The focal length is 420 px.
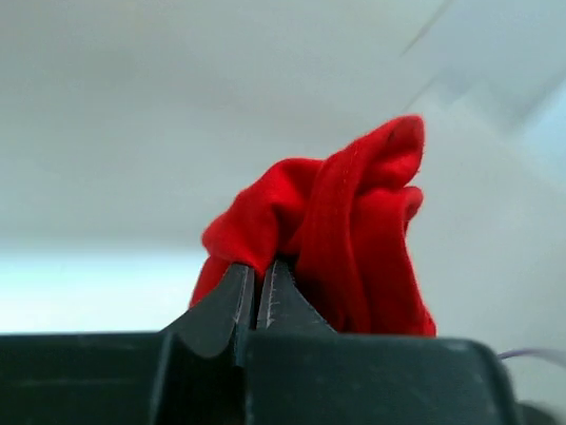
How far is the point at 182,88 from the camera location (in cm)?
57.8

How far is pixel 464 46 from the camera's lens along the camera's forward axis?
2.662ft

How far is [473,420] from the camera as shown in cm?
3.0

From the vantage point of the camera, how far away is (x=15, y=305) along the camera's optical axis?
52.6 cm

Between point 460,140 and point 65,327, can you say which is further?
point 460,140

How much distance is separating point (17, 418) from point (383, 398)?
2.7 centimetres

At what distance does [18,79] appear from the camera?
468 millimetres

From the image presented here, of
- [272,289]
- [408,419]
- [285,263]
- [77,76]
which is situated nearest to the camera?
[408,419]

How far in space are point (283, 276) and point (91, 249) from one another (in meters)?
0.608

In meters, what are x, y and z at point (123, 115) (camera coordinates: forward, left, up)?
(0.570, 0.221, 0.134)

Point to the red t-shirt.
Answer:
[339, 225]

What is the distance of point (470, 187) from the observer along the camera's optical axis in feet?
2.662

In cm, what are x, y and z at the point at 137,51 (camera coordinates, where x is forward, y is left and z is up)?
(50.3, 17.8, 19.7)

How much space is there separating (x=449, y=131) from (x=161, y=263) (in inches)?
24.46

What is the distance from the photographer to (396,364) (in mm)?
32

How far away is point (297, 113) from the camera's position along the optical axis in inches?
28.62

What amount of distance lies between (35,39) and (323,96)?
0.441 m

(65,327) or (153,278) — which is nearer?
(65,327)
